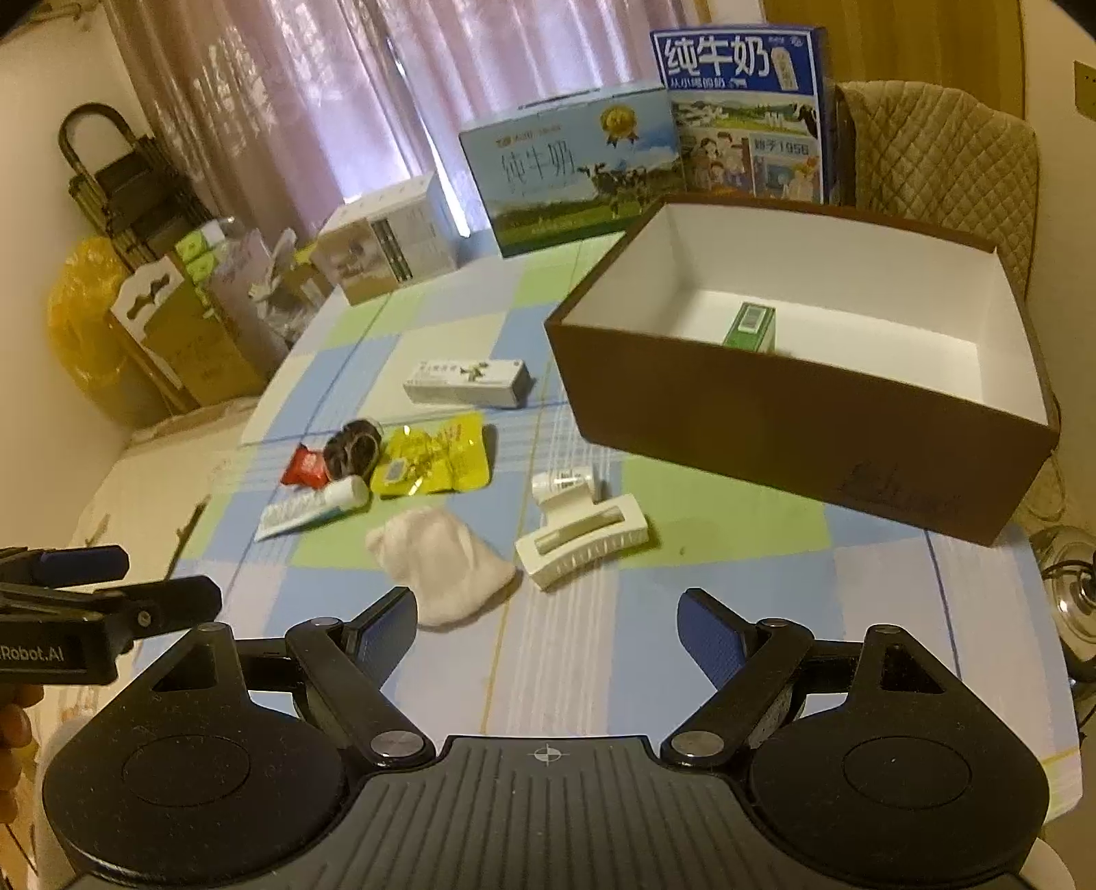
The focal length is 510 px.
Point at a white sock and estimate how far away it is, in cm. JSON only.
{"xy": [442, 564], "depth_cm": 33.3}
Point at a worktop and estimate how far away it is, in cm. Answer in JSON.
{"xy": [568, 657], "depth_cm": 30.9}
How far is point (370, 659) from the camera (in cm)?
10.1
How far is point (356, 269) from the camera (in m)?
0.688
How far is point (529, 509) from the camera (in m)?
0.398
